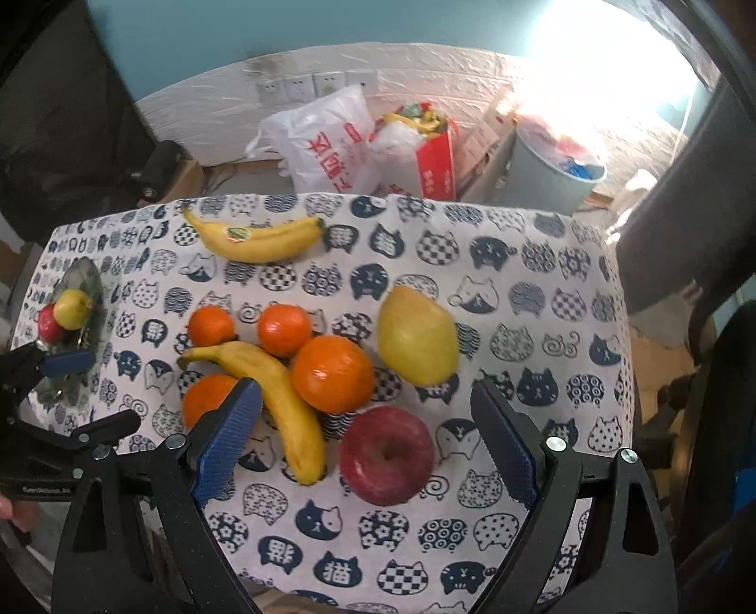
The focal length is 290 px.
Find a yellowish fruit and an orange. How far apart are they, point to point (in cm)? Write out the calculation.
Yellowish fruit: pixel (418, 344), depth ≈ 20.5 cm
Orange: pixel (331, 374), depth ≈ 20.5 cm
Gap across the image ≈ 6.6 cm
Depth gap = 20.5 - 20.5 = 0.0 cm
Distance = √(gap across the image² + depth gap²) = √(6.6² + 0.0²) = 6.6 cm
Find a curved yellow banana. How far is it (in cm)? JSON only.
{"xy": [255, 246], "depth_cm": 27.0}
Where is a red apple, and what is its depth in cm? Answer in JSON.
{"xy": [387, 455], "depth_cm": 17.3}
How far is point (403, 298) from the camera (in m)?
0.22
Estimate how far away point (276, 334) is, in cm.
23.5
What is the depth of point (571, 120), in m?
0.43
